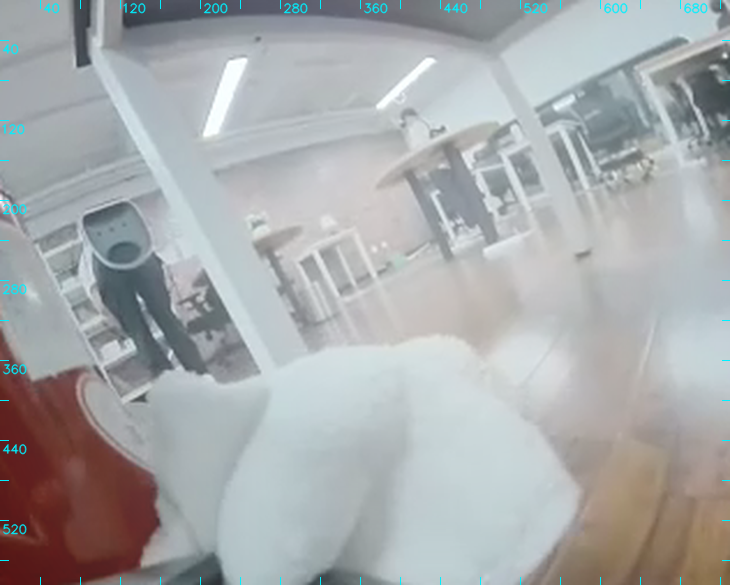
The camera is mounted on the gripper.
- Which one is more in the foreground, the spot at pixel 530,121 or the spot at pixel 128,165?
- Closer: the spot at pixel 530,121
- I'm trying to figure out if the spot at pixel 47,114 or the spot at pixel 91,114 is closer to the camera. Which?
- The spot at pixel 47,114.
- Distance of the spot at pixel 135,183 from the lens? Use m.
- It's about 3.66 m away.
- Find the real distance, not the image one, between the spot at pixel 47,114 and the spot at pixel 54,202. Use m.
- About 1.05 m.
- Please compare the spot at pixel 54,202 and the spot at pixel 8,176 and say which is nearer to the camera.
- Going with the spot at pixel 8,176.
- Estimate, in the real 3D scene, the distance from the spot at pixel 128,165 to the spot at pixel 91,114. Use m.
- They're about 0.71 m apart.
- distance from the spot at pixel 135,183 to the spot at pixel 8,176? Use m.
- About 1.46 m, straight-line.
